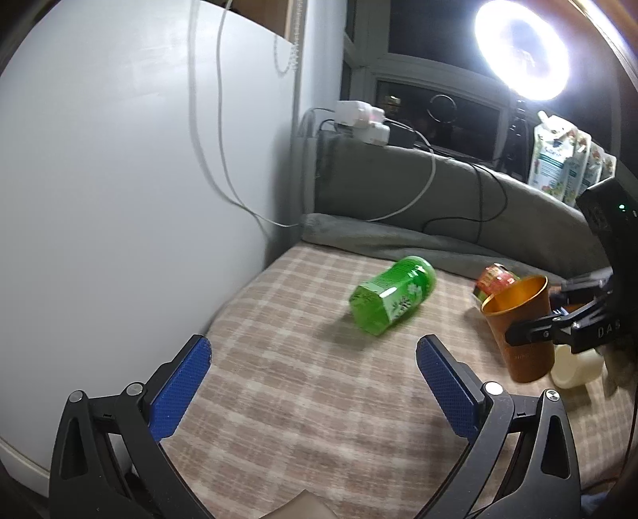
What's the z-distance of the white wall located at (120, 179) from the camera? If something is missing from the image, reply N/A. About 0.155 m.
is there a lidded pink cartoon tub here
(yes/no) No.
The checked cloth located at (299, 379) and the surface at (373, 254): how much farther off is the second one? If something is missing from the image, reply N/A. About 0.210 m further away.
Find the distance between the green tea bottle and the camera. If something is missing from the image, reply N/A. It's about 0.258 m away.
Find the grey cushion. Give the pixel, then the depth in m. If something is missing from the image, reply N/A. (438, 191), 0.394 m
